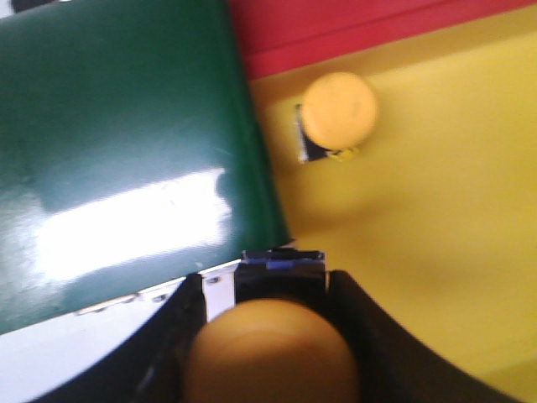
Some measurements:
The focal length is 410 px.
Would a move to the left bring the gripper in line with the yellow button at (340,107)?
[1] No [2] Yes
=> [1] No
I need the approach-axis distance from the fingertips to the yellow button at (340,107).
[1] 0.106 metres [2] 0.053 metres
=> [1] 0.106 metres
Up or down, in the image from the gripper's camera, to point the fingers at the yellow button at (340,107)?
[1] up [2] down
=> [1] up
